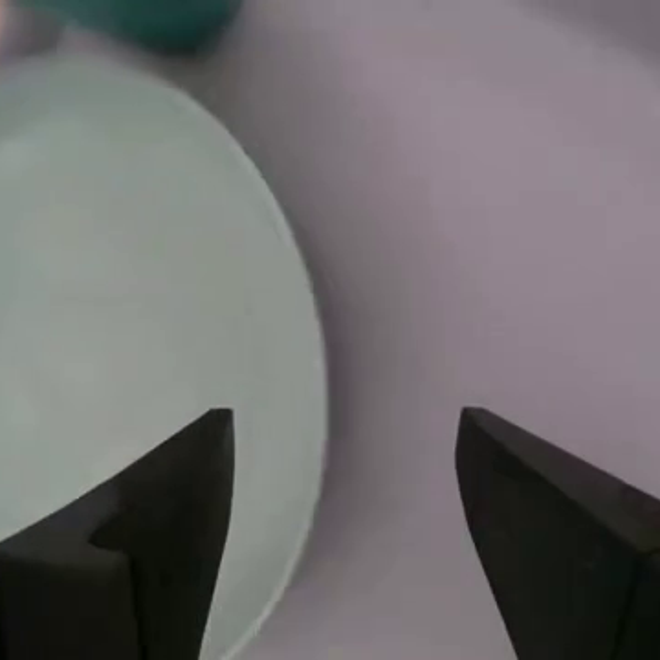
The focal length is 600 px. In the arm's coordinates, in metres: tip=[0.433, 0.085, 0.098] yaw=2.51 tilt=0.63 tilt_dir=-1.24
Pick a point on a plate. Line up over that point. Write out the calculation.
Plate: pixel (94, 310)
Spot straight below the gripper: (482, 388)
Gap right in the picture ≈ -0.165 m
Gap up in the picture ≈ 0.026 m
Picture right, in the arm's axes = (cos(yaw), sin(yaw)) = (cos(2.51), sin(2.51)) = (-0.807, 0.590)
Picture up, in the arm's axes = (-sin(yaw), cos(yaw)) = (-0.590, -0.807)
Move = gap right × picture right + gap up × picture up = -0.165 × (-0.807, 0.590) + 0.026 × (-0.590, -0.807) = (0.118, -0.118) m
Target = tip + move = (0.433, 0.085) + (0.118, -0.118) = (0.551, -0.033) m
Length of the move = √(0.118² + (-0.118)²) = 0.167 m
Lined up already (within 0.02 m)? 0.167 ≥ 0.02, so no
